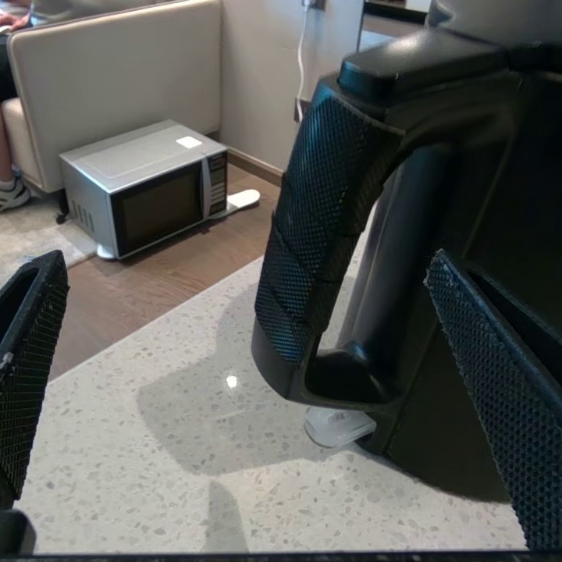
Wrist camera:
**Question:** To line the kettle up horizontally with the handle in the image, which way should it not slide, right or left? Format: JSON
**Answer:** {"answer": "right"}

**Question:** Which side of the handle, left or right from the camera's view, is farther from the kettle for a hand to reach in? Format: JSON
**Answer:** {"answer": "left"}

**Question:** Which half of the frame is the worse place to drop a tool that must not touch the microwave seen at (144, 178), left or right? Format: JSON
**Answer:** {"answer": "left"}

